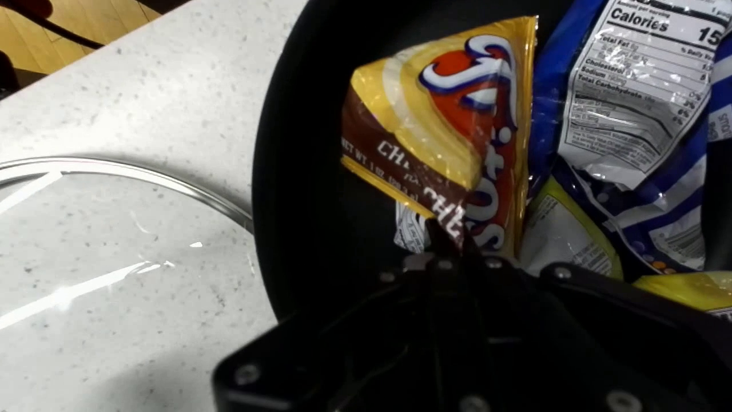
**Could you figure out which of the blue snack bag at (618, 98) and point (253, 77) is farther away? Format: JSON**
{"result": "point (253, 77)"}

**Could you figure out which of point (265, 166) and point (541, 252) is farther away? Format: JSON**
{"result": "point (541, 252)"}

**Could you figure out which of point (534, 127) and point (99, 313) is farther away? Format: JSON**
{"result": "point (99, 313)"}

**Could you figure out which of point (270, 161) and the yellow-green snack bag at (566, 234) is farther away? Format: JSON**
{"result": "yellow-green snack bag at (566, 234)"}

